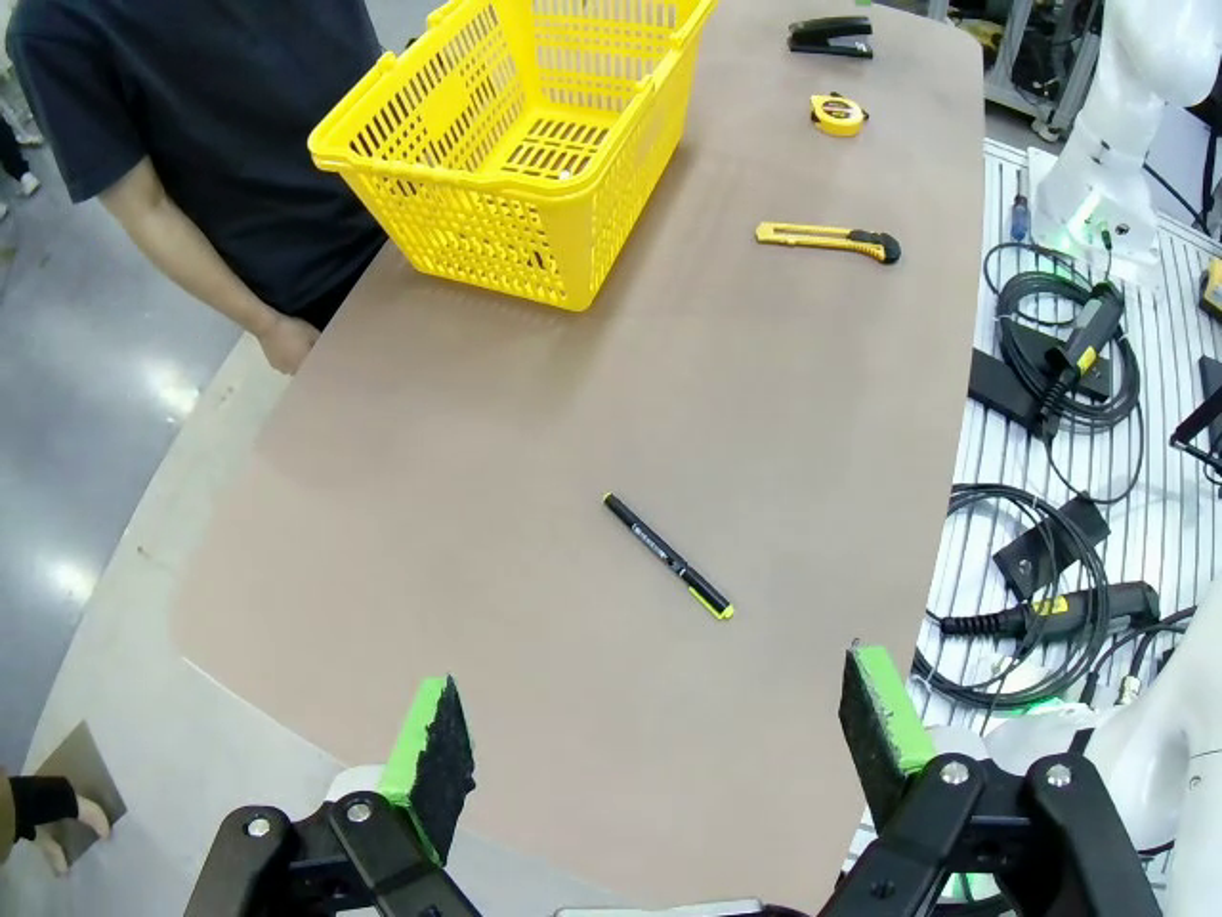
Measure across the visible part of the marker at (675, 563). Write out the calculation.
Actual span ~ 13.2 cm
Edge pixels: (606, 495), (728, 616)
Apparent span = sqrt((728 - 606)**2 + (616 - 495)**2) = 172 px
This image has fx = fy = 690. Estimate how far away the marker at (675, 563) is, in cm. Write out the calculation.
Distance = focal length * actual span / apparent span = 690 * 13.2 / 172 = 53.0 cm
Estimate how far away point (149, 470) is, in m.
1.68
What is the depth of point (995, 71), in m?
1.87
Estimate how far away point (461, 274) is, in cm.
61.5
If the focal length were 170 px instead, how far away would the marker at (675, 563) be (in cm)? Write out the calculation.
Distance = focal length * actual span / apparent span = 170 * 13.2 / 172 = 13.0 cm
